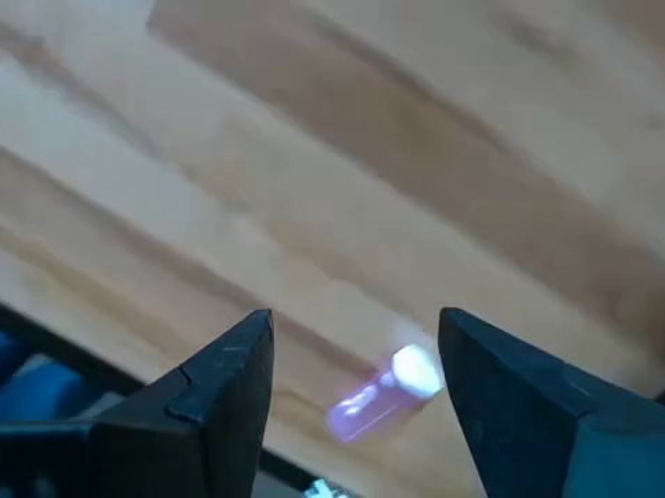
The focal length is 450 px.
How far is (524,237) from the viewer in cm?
21.1

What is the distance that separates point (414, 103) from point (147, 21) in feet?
0.387

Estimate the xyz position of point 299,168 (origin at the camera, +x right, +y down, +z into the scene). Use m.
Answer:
(-0.015, -0.037, 0.206)

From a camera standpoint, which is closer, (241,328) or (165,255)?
(241,328)

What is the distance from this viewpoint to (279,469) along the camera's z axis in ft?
0.958

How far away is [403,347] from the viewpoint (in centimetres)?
24.3

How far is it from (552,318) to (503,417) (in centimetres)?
17.0

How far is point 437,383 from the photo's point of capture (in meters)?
0.244

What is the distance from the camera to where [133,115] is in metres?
0.202

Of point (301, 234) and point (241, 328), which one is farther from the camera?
point (301, 234)

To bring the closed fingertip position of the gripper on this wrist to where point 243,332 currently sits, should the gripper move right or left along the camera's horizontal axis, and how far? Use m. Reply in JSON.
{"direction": "left", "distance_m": 0.025}

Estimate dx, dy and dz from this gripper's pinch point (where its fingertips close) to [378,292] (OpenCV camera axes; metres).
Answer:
(0.016, 0.004, 0.121)

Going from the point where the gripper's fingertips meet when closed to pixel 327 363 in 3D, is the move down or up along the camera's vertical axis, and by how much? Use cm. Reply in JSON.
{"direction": "down", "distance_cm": 4.6}

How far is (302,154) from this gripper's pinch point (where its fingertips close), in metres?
0.114

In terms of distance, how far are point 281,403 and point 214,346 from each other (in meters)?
0.201

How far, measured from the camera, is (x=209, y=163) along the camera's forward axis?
0.209 m

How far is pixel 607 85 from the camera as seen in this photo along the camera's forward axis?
0.181 metres

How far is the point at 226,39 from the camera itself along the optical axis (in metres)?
0.186

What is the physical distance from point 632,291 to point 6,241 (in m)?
0.324

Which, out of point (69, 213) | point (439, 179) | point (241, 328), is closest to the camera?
point (241, 328)

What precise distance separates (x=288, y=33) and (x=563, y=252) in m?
0.158

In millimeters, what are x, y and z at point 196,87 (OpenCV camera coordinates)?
(-60, -71, 195)

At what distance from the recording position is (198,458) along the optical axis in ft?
0.180

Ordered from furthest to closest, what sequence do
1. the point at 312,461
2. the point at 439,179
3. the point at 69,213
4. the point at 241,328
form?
1. the point at 312,461
2. the point at 69,213
3. the point at 439,179
4. the point at 241,328

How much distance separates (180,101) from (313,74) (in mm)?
61

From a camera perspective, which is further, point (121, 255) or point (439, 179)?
point (121, 255)

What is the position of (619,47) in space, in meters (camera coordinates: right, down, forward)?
(0.111, -0.078, 0.175)
